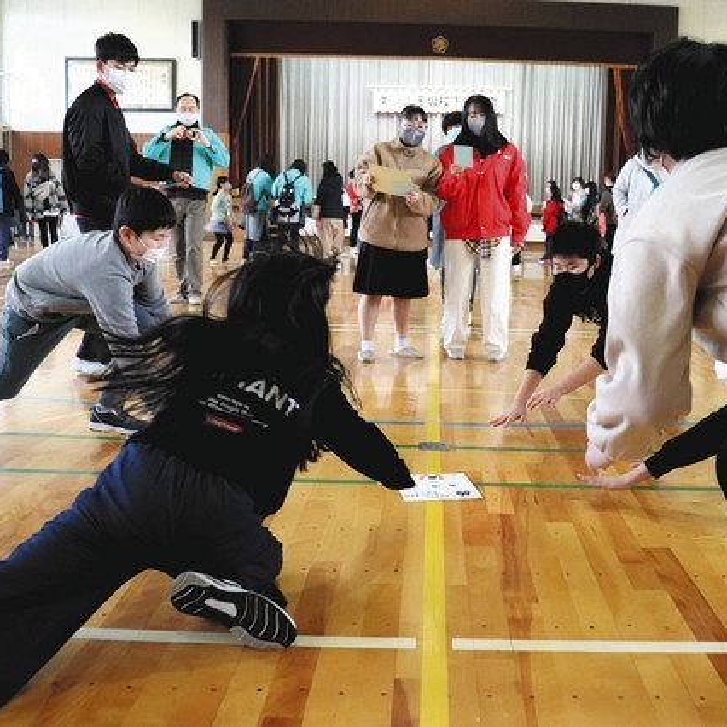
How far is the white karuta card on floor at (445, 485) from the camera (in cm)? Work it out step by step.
Endpoints: (398, 492), (478, 489)
Physical span ≈ 27.5 cm
Apparent span = √((478 - 398)² + (492 - 489)²) = 80 px
Focal length ≈ 940 px
Depth = focal length × physical span / apparent span = 940 × 27.5 / 80 = 323.1 cm
